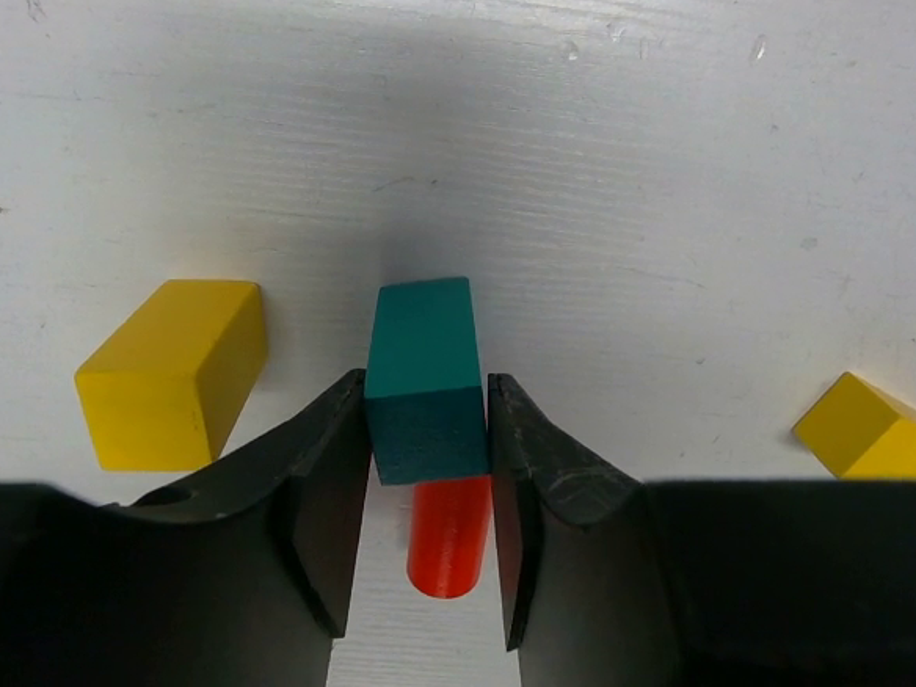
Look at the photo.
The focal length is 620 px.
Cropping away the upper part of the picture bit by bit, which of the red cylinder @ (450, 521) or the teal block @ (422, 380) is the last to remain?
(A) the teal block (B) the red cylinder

(B) the red cylinder

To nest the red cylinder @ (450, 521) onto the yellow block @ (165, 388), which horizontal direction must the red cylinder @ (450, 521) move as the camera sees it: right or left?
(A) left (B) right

(A) left

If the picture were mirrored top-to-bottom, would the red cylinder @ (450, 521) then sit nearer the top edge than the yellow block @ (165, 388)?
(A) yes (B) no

(A) yes

